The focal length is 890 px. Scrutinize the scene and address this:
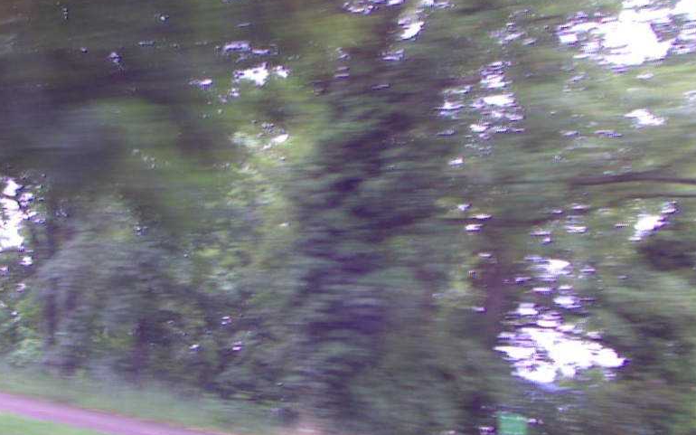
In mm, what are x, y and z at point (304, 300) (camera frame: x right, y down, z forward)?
(-763, 1370, 15384)

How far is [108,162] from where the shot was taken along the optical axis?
4.99 meters

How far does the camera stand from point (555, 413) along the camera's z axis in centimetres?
1823

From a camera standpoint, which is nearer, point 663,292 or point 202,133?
point 202,133

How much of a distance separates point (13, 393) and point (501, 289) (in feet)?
36.0

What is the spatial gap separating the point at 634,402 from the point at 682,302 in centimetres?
234

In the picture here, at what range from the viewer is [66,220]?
5632 mm

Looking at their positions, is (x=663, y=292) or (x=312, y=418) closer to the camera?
(x=312, y=418)

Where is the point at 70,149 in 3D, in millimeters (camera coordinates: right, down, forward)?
(-1475, -358, 4688)

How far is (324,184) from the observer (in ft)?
48.3

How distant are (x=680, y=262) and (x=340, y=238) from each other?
12534 millimetres

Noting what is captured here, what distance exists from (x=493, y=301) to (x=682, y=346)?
225 inches

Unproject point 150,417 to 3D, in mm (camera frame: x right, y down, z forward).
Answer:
(-3592, 3478, 15774)

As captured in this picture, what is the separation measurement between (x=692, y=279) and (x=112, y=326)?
14068 millimetres

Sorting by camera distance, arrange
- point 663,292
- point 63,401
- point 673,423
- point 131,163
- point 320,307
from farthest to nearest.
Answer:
point 673,423 → point 663,292 → point 63,401 → point 320,307 → point 131,163

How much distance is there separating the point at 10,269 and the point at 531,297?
14144 millimetres

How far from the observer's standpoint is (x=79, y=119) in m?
4.67

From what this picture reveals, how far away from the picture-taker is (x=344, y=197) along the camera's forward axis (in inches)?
593

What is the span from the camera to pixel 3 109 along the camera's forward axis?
4939 mm

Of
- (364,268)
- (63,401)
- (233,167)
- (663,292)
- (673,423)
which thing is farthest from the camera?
(673,423)

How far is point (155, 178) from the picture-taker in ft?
18.5

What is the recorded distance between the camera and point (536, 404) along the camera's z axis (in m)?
18.2

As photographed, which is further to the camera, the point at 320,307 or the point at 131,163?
the point at 320,307
